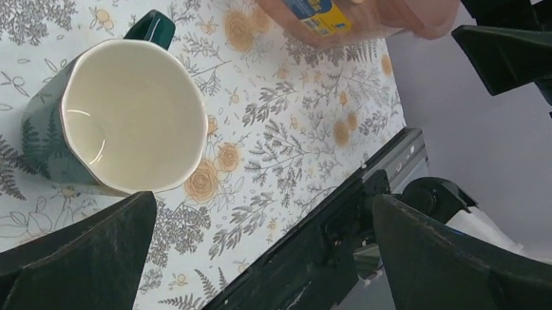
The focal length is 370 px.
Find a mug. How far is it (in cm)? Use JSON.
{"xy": [145, 138], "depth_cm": 24.8}
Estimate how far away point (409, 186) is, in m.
0.488
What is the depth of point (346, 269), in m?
0.527
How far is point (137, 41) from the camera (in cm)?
19.6
